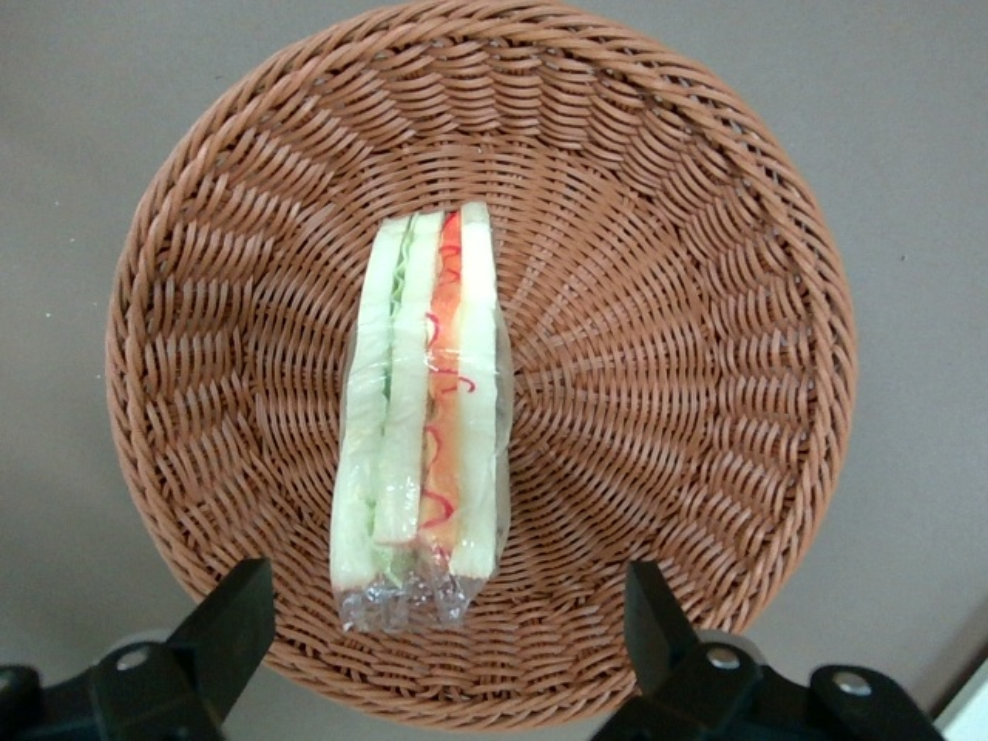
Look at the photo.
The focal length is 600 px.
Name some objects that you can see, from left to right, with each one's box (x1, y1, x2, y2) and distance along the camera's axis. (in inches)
brown wicker basket: [107, 0, 855, 729]; 10.4 in
wrapped sandwich: [330, 204, 513, 630]; 6.7 in

